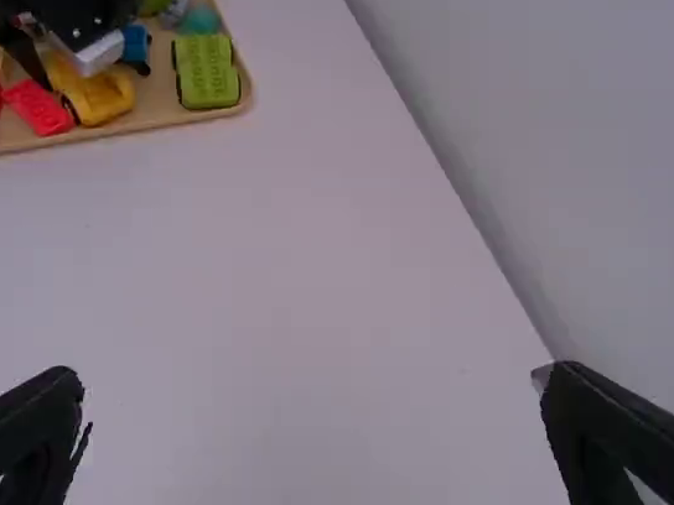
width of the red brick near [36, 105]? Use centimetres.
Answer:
around 3.2 centimetres
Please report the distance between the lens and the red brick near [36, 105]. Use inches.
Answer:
around 17.1 inches
